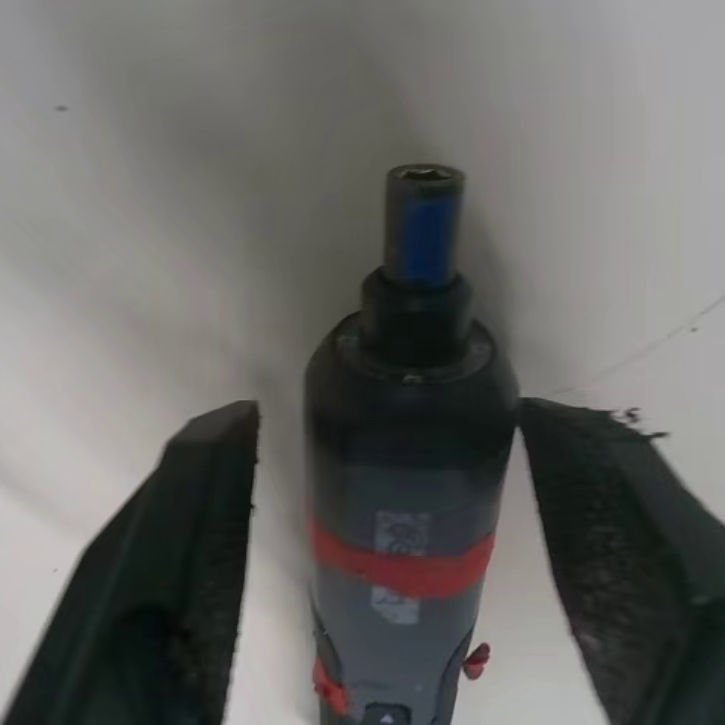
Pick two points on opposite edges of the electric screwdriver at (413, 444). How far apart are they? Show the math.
Real size ≈ 3.0 cm
Endpoints: (307, 444), (511, 444)
Size in the image = 511 − 307 = 204 px
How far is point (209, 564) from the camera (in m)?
0.069
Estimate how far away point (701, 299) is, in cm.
9.3
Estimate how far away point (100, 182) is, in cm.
9.0
